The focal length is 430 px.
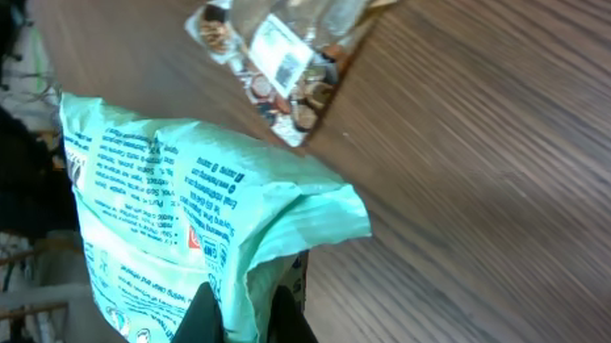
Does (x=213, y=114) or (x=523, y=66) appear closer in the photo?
(x=523, y=66)

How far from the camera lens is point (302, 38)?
0.921 ft

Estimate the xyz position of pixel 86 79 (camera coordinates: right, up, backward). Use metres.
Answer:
(-0.307, 0.128, -0.560)

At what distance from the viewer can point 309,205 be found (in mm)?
84

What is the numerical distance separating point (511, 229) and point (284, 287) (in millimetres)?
179

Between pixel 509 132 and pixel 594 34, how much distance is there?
0.189 ft

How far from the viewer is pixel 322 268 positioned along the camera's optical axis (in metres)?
0.300

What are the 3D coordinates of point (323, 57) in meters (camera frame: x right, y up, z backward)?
(0.012, 0.075, -0.280)

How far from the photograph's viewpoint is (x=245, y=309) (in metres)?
0.080

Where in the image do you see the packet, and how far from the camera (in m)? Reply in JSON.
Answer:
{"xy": [171, 218], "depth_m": 0.110}

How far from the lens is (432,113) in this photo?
0.852 ft

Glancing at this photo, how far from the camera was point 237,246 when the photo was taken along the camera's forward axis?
82 mm

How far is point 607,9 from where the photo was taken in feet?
0.696

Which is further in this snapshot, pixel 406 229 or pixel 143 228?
pixel 406 229

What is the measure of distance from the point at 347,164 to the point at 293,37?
93mm

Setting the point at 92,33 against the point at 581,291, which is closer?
the point at 581,291

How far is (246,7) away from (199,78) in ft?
0.369

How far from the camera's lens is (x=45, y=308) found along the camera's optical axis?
5.984ft
